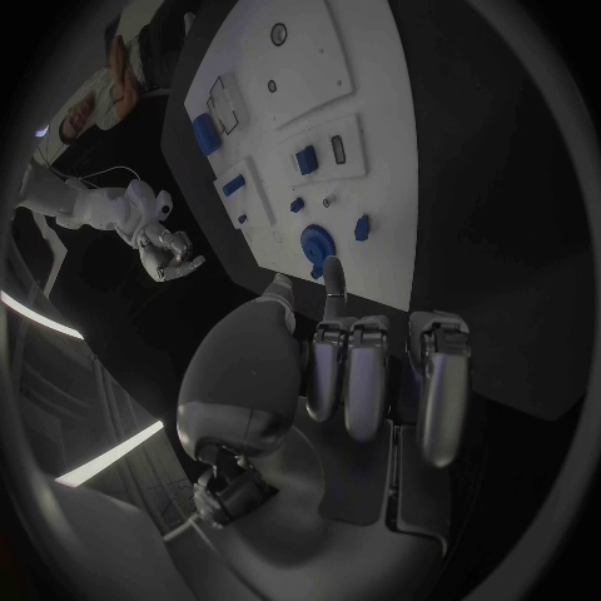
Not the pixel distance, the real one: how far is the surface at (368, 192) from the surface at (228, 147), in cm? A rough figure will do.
25 cm
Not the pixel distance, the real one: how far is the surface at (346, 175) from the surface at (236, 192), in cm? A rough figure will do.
22 cm
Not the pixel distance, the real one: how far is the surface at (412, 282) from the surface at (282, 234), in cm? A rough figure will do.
23 cm
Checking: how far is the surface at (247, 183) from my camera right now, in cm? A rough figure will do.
25 cm
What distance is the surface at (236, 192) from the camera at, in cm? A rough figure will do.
28 cm
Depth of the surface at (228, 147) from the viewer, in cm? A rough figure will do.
23 cm
